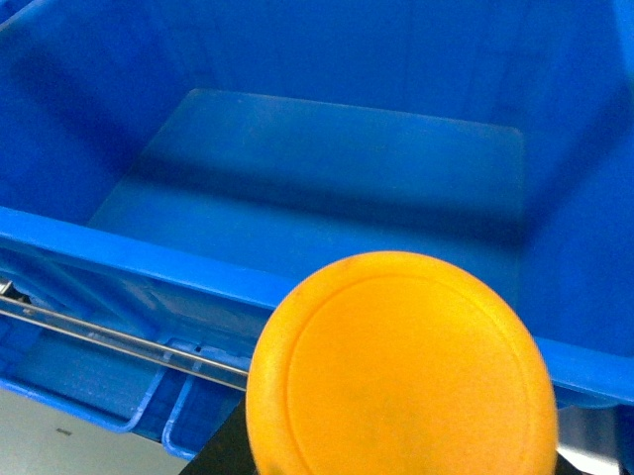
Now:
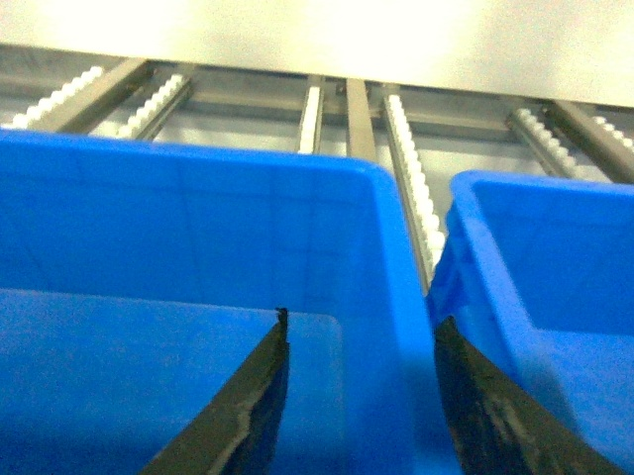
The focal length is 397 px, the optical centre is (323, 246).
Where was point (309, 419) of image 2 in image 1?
[490, 200]
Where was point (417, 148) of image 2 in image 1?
out of view
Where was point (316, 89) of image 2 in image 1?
out of view
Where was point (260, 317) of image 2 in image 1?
[448, 124]
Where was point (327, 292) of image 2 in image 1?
[518, 101]
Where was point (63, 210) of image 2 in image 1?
[311, 13]
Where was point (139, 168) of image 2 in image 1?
out of view
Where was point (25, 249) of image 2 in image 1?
[273, 54]
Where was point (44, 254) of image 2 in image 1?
[286, 59]
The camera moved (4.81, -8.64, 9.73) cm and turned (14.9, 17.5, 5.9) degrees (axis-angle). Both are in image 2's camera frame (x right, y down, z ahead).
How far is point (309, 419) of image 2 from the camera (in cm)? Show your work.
Same point in image 1: (490, 200)
Lens distortion: small
Corrected for the turn = (490, 200) rotated by (-14.9, -17.5, -5.9) degrees = (360, 294)
Parallax in y = 294 - 419 = -125 px
Pixels from centre = 294 - 246 = 48 px
Depth = (focal length * move down - pixels from centre * move ahead) / parallax = (397 * (-8.64) - 48 * 9.73) / (-125) = (-3430.08 - 467.04) / (-125) = -3897.12 / (-125) = 31.2 cm
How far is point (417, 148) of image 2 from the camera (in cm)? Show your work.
Same point in image 1: out of view, so can't triangulate
Depth: about 90.8 cm
